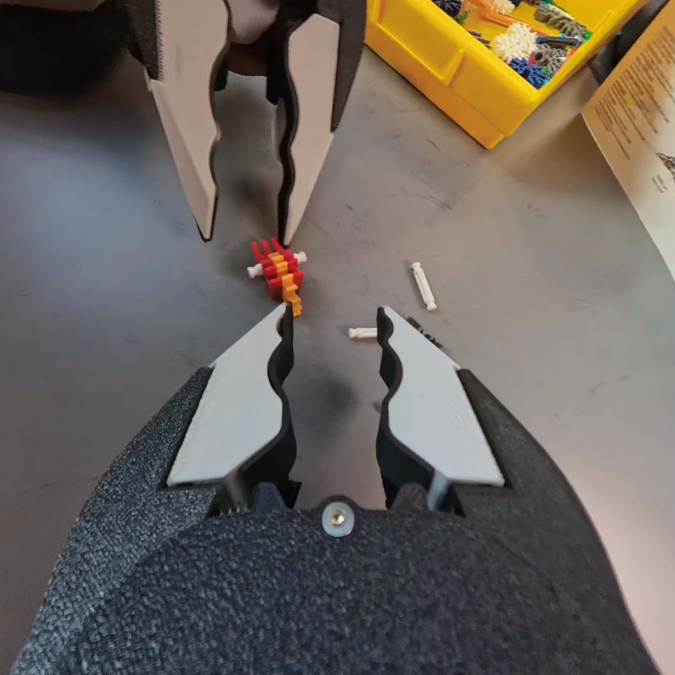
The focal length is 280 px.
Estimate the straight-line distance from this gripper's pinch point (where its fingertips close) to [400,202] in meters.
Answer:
0.114

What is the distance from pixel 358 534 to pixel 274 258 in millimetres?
140

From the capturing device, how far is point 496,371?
0.185 meters

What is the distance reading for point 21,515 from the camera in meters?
0.121

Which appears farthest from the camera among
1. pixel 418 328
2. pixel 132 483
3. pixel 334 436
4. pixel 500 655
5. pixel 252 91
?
pixel 252 91

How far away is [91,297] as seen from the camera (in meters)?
0.151

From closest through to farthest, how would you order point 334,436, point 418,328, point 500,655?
point 500,655, point 334,436, point 418,328

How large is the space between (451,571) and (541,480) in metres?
0.032

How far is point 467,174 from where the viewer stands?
0.762ft

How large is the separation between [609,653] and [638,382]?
0.799ft

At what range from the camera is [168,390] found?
14.6 cm

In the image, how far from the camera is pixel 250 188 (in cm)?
18.9

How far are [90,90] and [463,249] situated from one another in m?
0.275

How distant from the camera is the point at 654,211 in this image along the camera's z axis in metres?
0.247

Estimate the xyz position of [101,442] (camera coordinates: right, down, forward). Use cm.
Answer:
(-11.1, 5.0, 13.3)

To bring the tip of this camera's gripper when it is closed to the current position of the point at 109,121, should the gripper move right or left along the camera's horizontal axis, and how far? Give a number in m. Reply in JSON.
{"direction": "left", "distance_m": 0.147}

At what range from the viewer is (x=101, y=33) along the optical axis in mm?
184

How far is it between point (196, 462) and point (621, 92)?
0.416m

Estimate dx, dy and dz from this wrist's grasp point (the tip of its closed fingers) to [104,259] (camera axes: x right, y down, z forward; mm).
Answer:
(-130, -29, 5)

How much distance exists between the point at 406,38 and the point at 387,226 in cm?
14.7

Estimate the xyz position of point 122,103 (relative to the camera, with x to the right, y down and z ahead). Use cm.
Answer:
(-14.3, -15.6, 18.9)

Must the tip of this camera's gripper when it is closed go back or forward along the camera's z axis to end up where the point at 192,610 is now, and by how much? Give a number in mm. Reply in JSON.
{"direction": "back", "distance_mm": 111}

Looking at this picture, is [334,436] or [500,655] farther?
[334,436]

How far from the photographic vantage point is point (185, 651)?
0.038 m

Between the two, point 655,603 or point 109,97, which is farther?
point 109,97

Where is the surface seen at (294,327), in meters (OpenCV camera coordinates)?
(-0.025, -0.006, 0.168)

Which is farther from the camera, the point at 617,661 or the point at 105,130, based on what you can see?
the point at 105,130
